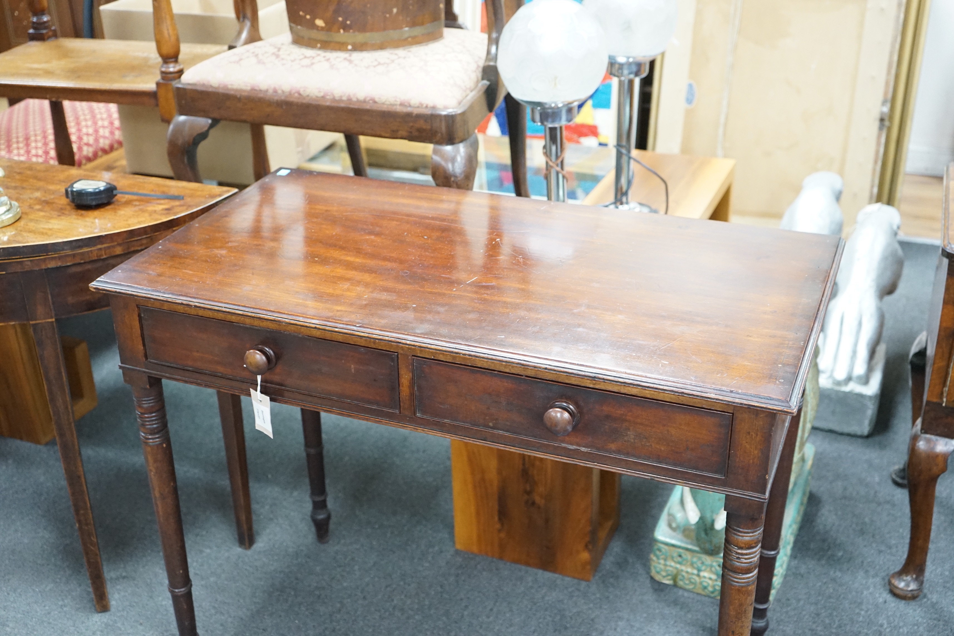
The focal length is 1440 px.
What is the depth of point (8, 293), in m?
2.18
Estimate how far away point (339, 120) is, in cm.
263.8
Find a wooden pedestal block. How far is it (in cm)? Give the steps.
Location: (532, 508)
Edges: (454, 485), (611, 533)
Size in pixels = √((611 − 454)² + (533 − 485)²) = 164 px
Actual size ≈ 29.0 cm
Depth = focal length × actual size ÷ size in pixels = 1440 × 29.0 ÷ 164 = 254.6 cm
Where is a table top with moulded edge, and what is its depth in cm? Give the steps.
Location: (510, 285)
Edges: (98, 279), (820, 319)
Size in pixels = √((820 − 98)² + (319 − 279)²) = 723 px
Actual size ≈ 103.0 cm
Depth = focal length × actual size ÷ size in pixels = 1440 × 103.0 ÷ 723 = 205.1 cm
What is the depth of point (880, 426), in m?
2.99
